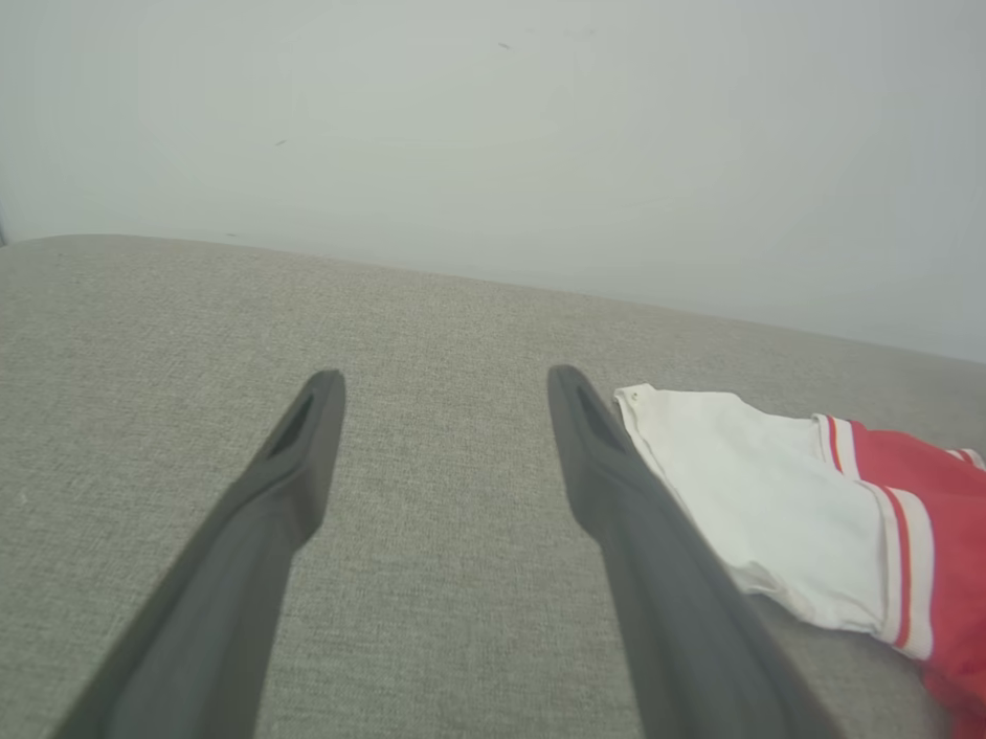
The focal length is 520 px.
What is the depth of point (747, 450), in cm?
25.8
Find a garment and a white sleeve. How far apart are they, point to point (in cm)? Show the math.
Garment: at (861, 522), depth ≈ 20.4 cm
White sleeve: at (787, 517), depth ≈ 22.1 cm
Offset in the image plane ≈ 2.1 cm
Depth offset = 22.1 - 20.4 = 1.7 cm
Total distance = √(offset in the image plane² + depth offset²) = √(2.1² + 1.7²) = 2.7 cm
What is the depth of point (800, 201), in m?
0.53
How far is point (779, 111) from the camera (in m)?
0.49
